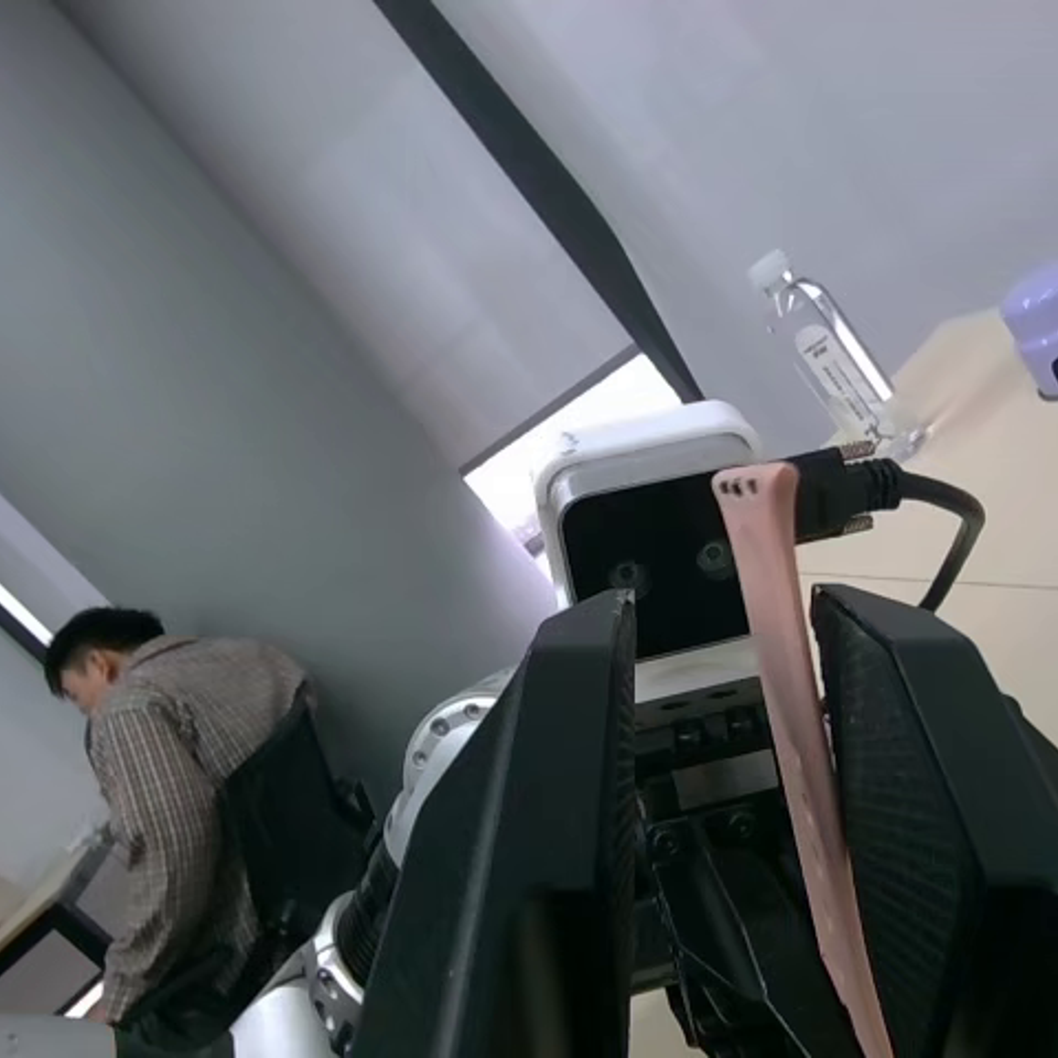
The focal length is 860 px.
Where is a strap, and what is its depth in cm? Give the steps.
Pixel: (779, 664)
Edges: (752, 465), (840, 998)
Size in the image = sqrt((840 - 752)**2 + (998 - 465)**2) = 540 px
Actual size ~ 5.9 cm
Depth = focal length * actual size / size in the image = 860 * 5.9 / 540 = 9.4 cm
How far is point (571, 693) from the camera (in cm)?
7.1
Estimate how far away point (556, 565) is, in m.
0.165
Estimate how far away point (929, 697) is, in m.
0.068
